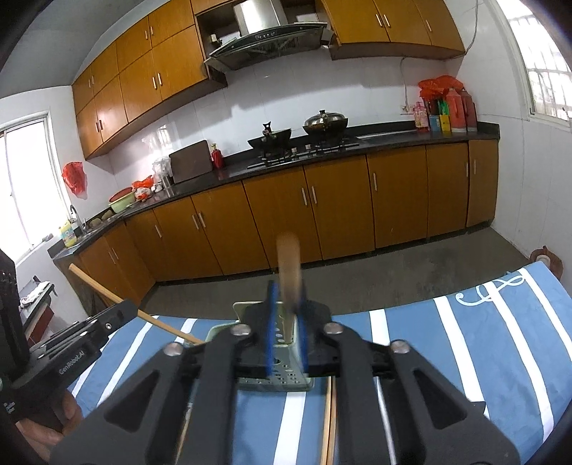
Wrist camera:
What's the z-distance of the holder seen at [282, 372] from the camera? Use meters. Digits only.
0.23
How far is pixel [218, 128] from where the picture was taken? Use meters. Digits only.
1.65
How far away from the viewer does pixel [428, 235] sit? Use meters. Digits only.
1.34
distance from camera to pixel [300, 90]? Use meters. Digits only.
1.47
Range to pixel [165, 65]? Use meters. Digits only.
1.08
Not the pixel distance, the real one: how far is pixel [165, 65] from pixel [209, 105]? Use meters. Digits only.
0.56
